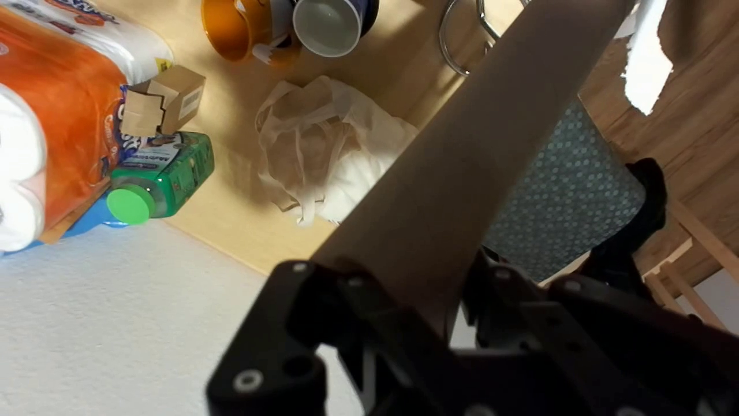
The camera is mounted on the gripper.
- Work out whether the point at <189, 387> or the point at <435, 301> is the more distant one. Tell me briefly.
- The point at <189, 387>.
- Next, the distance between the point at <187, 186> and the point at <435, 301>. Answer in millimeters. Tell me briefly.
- Just about 644 mm.
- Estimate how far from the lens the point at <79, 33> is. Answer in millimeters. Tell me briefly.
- Looks like 542 mm.
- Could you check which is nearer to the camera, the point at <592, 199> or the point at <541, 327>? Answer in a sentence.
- The point at <541, 327> is closer to the camera.
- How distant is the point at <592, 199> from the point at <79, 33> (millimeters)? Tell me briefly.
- Around 1103 mm.
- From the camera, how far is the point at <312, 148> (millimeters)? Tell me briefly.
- 626 mm.
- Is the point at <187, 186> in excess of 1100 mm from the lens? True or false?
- False.
